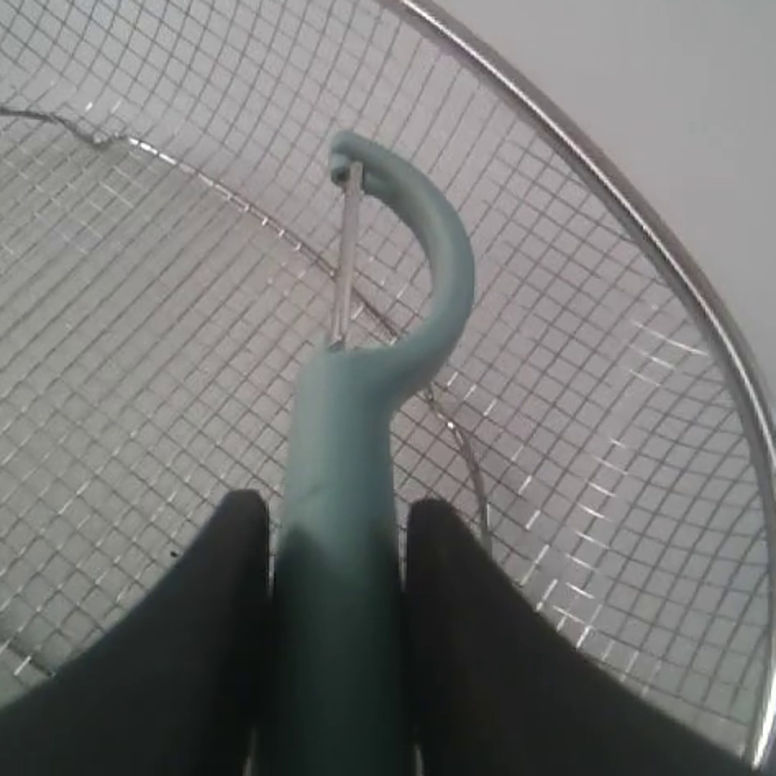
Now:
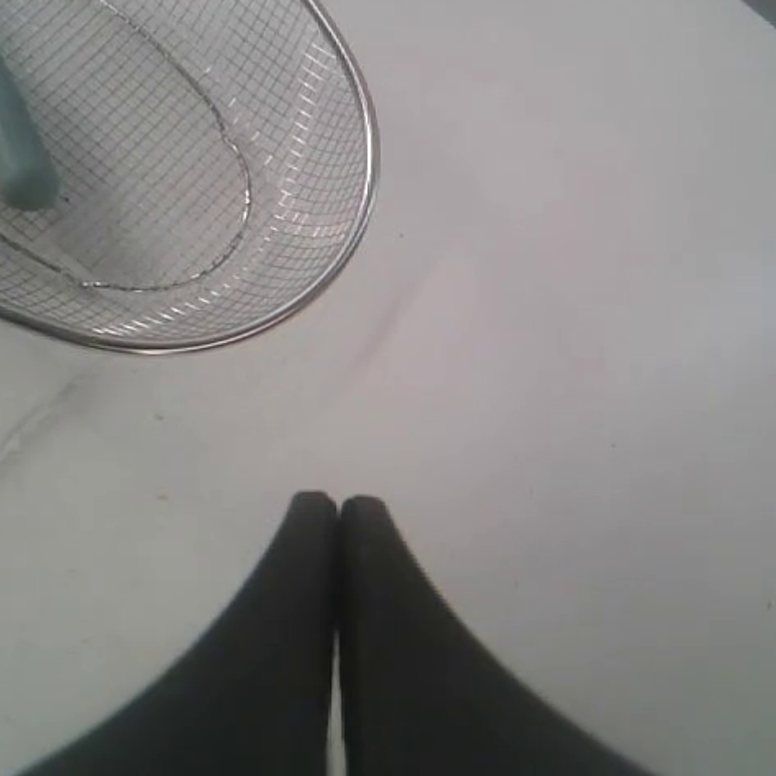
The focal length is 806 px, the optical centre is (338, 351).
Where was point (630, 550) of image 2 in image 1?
out of view
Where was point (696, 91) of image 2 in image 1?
out of view
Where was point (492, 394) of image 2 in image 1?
out of view
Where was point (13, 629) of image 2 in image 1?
out of view
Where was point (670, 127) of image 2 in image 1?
out of view
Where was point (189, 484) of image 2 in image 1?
out of view
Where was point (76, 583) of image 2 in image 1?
out of view
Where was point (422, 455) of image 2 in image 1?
out of view
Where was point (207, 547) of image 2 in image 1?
out of view
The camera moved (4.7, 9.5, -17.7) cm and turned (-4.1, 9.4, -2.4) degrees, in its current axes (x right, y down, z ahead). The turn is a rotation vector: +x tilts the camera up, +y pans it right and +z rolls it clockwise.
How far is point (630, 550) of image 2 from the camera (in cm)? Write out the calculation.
In image 1: out of view, so can't triangulate
Depth ≈ 39.6 cm
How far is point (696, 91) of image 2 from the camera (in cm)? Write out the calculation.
In image 1: out of view, so can't triangulate
Depth ≈ 49.8 cm
